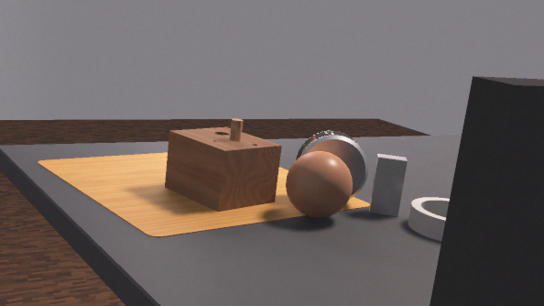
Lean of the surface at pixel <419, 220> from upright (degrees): 0°
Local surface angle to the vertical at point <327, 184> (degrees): 16°
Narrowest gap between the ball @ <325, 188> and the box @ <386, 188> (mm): 41 millimeters
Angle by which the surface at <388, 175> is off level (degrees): 90°
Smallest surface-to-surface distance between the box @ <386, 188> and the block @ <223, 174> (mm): 113 millimeters
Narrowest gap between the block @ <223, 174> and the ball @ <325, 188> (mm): 21 millimeters
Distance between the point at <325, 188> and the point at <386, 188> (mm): 109 millimeters
